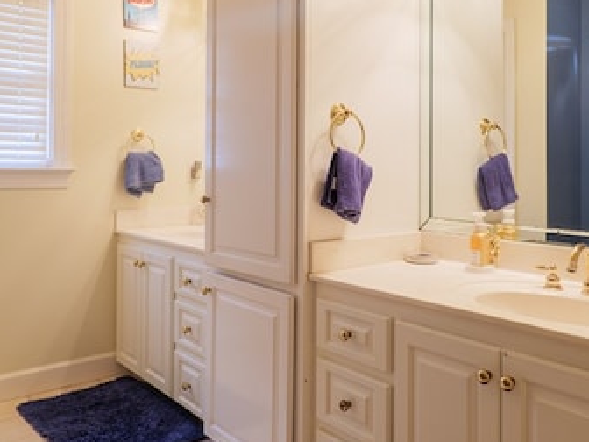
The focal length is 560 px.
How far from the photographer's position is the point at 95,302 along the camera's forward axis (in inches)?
125

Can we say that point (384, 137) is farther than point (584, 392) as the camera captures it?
Yes

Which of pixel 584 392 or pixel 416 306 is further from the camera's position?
pixel 416 306

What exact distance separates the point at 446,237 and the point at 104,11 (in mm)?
2199

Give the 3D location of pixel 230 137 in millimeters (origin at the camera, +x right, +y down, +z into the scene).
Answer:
(-238, -317, 2107)

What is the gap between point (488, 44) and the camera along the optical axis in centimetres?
202

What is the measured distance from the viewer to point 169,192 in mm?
3339

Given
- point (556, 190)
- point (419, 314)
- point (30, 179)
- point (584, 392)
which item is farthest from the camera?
point (30, 179)

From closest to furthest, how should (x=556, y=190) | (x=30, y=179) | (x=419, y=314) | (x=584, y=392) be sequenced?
(x=584, y=392), (x=419, y=314), (x=556, y=190), (x=30, y=179)

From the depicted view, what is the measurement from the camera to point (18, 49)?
2797 mm

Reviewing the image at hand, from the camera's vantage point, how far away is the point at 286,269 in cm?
189

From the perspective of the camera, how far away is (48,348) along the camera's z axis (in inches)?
120

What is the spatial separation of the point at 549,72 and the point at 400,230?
770mm

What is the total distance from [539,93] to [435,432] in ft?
3.79

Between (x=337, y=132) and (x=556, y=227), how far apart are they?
0.79 meters

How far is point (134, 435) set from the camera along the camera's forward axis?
2.54 meters

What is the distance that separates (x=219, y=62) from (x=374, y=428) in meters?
1.39

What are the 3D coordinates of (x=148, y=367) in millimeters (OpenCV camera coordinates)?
(-724, 719, 2927)

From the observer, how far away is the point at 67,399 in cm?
292

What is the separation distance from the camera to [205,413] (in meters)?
2.37

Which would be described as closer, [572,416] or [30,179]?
[572,416]

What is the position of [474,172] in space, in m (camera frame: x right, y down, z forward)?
(0.67, -0.18, 2.05)

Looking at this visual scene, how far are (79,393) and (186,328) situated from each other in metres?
0.82
